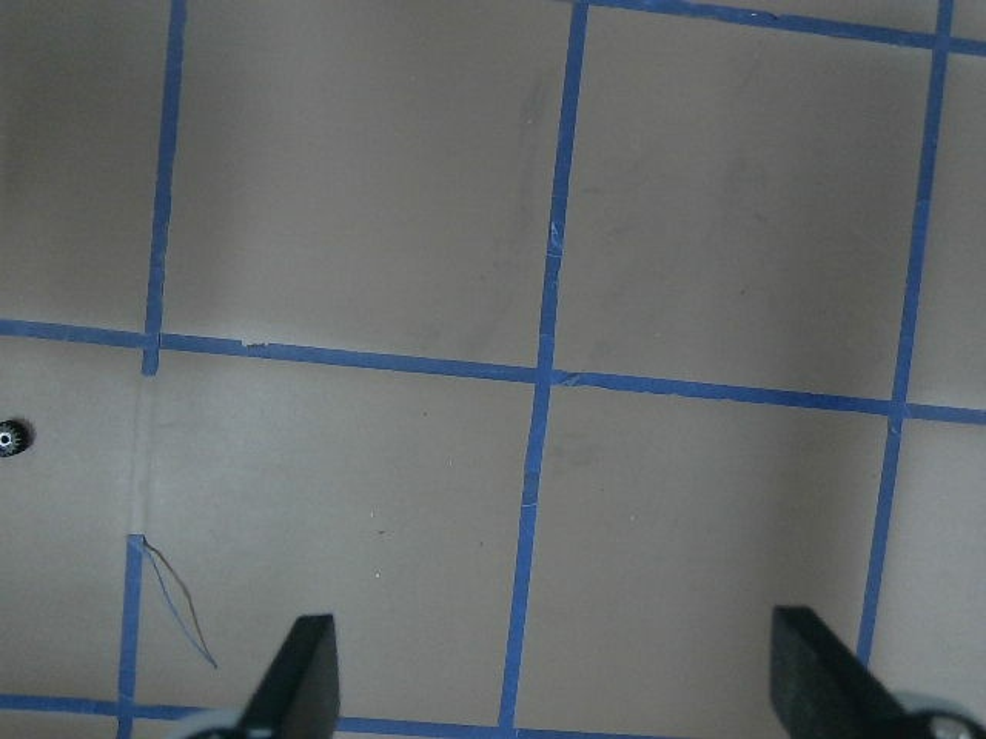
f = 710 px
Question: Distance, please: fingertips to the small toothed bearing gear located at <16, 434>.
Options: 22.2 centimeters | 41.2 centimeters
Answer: 41.2 centimeters

